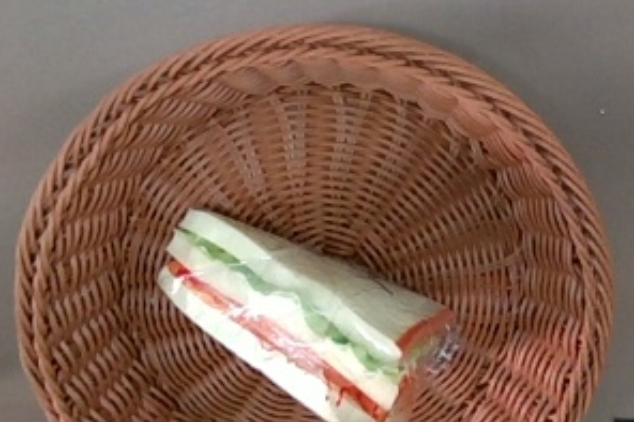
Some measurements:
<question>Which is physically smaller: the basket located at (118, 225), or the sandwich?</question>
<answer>The sandwich.</answer>
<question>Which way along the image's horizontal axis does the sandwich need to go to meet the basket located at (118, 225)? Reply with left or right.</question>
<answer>Left.</answer>
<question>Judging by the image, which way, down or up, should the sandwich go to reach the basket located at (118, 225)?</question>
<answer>Up.</answer>
